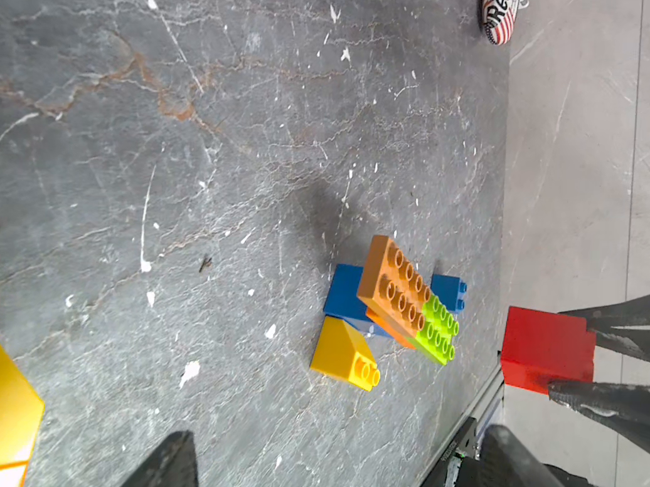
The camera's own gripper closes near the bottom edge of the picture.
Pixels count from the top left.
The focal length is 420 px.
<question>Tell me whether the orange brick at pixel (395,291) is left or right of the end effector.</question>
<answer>Right</answer>
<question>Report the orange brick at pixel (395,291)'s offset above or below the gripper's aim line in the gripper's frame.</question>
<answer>Down 1.6 in</answer>
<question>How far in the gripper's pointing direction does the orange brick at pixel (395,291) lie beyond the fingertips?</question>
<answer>4.6 in</answer>
